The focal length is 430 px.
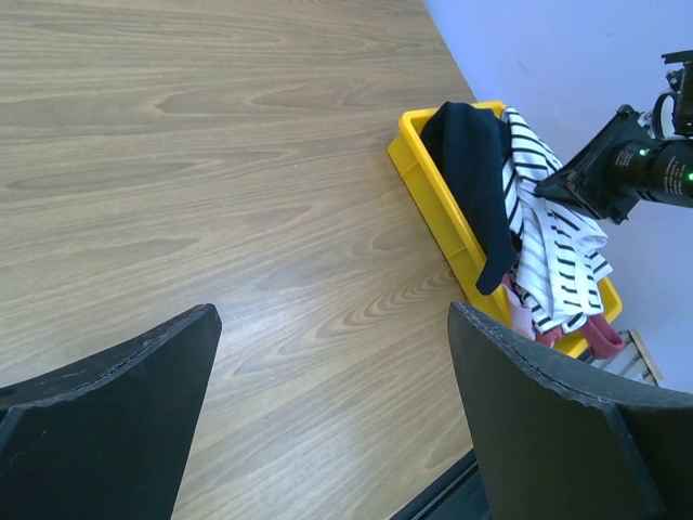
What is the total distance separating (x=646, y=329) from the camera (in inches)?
27.31

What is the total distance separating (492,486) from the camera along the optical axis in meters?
0.107

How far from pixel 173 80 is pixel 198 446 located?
1.211 feet

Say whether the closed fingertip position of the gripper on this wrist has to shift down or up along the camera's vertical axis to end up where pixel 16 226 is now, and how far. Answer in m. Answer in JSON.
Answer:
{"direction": "up", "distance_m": 0.047}

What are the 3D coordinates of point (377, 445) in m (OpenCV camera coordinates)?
(0.028, 0.178, 0.418)

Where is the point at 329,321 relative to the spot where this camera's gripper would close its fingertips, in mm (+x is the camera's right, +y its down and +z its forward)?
(-15, 41, 292)

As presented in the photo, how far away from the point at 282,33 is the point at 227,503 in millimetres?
552

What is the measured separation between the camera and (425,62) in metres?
0.715

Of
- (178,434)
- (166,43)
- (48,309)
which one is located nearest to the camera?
(178,434)

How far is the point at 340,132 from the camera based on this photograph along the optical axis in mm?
549

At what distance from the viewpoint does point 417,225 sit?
55.8 centimetres

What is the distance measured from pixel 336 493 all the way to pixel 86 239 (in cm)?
31.0

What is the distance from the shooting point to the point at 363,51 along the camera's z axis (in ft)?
2.094

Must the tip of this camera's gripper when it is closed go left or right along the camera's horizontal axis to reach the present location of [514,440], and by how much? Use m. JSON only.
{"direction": "right", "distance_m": 0.042}

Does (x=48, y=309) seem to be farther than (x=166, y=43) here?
No

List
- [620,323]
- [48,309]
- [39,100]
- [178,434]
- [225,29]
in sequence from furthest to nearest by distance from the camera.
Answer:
[620,323]
[225,29]
[39,100]
[48,309]
[178,434]

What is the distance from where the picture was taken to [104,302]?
1.125ft

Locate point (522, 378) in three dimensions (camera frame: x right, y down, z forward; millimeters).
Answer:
(36, 23, 88)

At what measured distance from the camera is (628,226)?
26.32 inches

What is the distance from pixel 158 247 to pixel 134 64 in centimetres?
20.6

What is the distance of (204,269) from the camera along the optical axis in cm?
39.4

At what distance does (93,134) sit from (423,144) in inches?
15.01

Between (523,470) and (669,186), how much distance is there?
1.172ft

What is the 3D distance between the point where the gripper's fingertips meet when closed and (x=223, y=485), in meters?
0.266

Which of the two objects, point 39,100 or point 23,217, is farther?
point 39,100

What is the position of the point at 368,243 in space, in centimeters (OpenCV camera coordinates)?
(2.3, -2.7, 50.7)

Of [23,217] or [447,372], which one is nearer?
[23,217]
